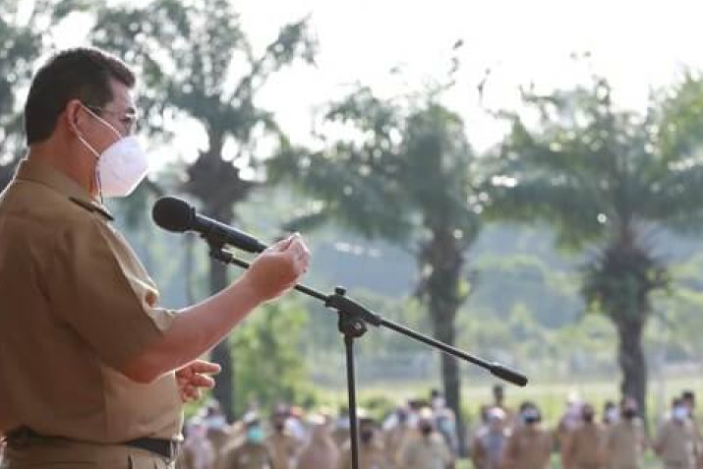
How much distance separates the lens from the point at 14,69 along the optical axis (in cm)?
3223

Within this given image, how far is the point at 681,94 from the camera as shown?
37.0m

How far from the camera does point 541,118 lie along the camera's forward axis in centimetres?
3685

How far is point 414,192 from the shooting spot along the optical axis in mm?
35628

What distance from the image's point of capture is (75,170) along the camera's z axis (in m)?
4.34

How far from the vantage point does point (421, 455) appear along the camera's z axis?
24.5 m

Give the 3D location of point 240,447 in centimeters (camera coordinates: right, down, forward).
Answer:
(-133, 256, 2544)

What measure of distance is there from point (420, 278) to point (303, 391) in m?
13.3

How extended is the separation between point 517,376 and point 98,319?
4.48 ft

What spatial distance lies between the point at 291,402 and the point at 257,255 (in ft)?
146

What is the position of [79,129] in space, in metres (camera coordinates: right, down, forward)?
(-0.56, -0.22, 4.34)

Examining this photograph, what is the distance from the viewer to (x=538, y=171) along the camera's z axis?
1468 inches

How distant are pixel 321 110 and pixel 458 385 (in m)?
7.05

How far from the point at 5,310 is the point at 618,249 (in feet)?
112

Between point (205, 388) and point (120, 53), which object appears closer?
point (205, 388)

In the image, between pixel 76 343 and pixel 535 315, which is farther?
pixel 535 315

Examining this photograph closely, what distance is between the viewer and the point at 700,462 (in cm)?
2449

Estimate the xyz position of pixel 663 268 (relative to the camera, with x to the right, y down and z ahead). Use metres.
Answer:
(5.62, 0.62, 38.23)

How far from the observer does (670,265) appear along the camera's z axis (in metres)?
40.6

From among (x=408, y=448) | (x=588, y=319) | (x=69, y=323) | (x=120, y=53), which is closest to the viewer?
(x=69, y=323)

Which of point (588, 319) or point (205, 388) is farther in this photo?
point (588, 319)

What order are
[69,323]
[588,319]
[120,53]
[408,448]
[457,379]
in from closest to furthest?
[69,323]
[408,448]
[120,53]
[457,379]
[588,319]

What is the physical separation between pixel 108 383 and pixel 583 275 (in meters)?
34.5
